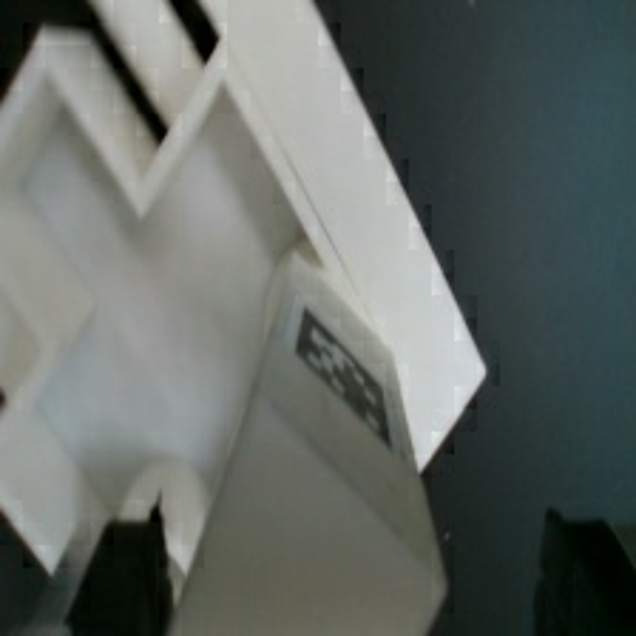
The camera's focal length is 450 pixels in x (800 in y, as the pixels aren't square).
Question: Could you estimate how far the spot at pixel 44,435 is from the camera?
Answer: 15.2 cm

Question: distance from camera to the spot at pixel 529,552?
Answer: 18.3 cm

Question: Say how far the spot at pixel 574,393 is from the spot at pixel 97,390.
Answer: 17.4 cm

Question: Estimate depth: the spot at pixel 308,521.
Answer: 6.4 cm

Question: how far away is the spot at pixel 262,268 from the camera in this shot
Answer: 15.2 cm

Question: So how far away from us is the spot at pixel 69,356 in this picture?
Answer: 15.2 cm

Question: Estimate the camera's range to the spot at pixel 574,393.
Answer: 17.2 cm

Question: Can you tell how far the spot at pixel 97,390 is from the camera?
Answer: 15.4 cm

